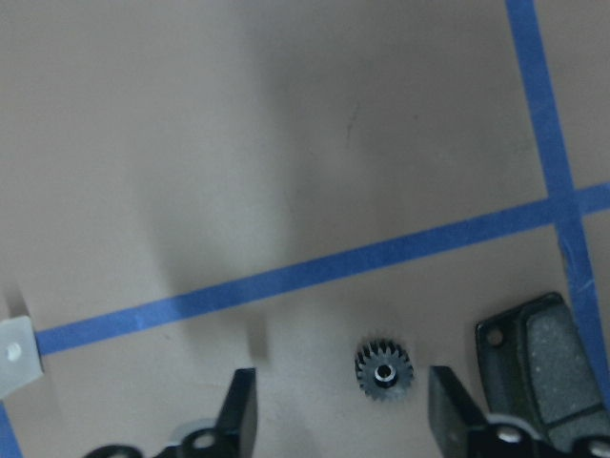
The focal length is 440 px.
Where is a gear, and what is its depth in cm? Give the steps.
Pixel: (384, 369)
Edge pixels: (384, 339), (384, 399)
Size in pixels = 399 − 339 = 60 px
Real size ≈ 2.3 cm
Distance = focal length × real size ÷ size in pixels = 440 × 2.3 ÷ 60 = 16.9 cm
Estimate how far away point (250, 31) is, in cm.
16.1
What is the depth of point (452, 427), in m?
0.13
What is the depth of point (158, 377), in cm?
17.8
